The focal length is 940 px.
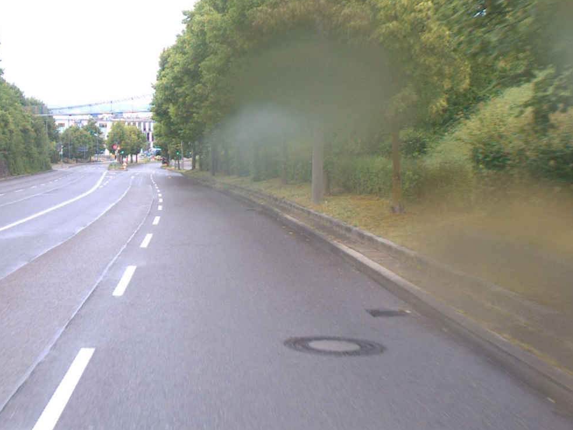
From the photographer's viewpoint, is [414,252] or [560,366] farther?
[414,252]

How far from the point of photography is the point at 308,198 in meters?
27.4

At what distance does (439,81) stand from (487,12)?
304 inches

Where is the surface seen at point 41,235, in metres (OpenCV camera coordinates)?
(-4.88, 0.40, 18.47)

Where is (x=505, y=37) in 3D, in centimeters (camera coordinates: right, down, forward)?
(183, -142, 801)

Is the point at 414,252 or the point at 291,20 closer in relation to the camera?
the point at 414,252

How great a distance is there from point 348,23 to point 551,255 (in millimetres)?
7153

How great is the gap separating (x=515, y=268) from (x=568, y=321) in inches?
112

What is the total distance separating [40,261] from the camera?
1390 centimetres

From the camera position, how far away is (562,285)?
29.6 feet

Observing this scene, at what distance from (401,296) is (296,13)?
7.52 m

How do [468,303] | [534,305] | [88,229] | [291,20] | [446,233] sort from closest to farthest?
[534,305] < [468,303] < [446,233] < [291,20] < [88,229]

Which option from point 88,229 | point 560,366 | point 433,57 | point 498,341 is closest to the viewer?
point 560,366

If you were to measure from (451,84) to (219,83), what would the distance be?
2018 centimetres

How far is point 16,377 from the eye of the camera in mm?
6543

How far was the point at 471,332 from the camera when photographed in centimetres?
856

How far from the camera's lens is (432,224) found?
1680 cm

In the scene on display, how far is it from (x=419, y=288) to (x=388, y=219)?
704cm

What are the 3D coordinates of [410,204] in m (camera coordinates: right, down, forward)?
(2.61, -0.22, 20.29)

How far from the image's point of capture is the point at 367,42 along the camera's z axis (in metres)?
16.4

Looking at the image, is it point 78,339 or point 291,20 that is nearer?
point 78,339

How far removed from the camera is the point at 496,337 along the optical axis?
7970 millimetres

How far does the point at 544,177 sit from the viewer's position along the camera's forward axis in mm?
12542
